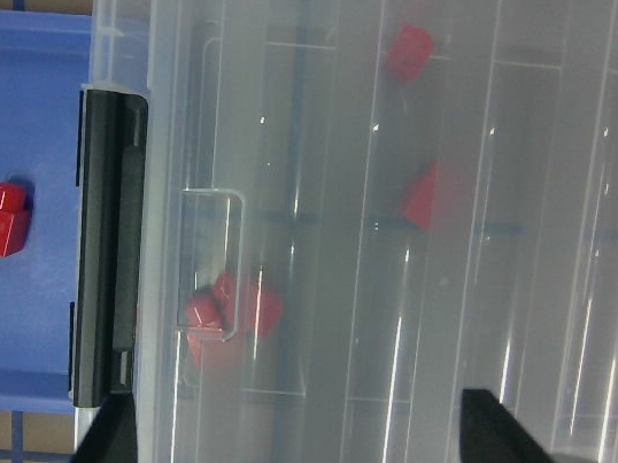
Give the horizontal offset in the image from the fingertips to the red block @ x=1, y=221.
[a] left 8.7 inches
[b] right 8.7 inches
a
